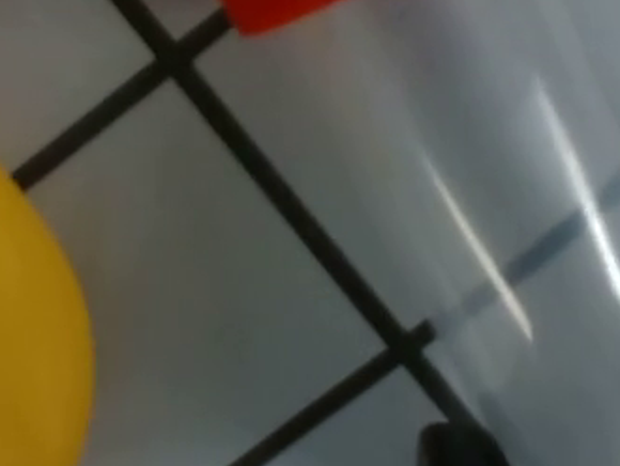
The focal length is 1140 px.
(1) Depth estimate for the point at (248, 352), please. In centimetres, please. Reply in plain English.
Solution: Seen from the camera, the point at (248, 352) lies at a depth of 12.0 cm.
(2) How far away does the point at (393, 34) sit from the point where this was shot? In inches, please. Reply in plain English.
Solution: Seen from the camera, the point at (393, 34) lies at a depth of 4.5 in.
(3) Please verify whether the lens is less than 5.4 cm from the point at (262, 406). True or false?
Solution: False.
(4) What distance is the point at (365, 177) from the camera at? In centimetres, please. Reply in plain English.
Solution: The point at (365, 177) sits 11.7 cm from the camera.
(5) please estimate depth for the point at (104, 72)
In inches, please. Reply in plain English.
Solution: Seen from the camera, the point at (104, 72) lies at a depth of 4.4 in.
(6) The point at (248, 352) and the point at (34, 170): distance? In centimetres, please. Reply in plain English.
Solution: The direct distance between the point at (248, 352) and the point at (34, 170) works out to 2.9 cm.
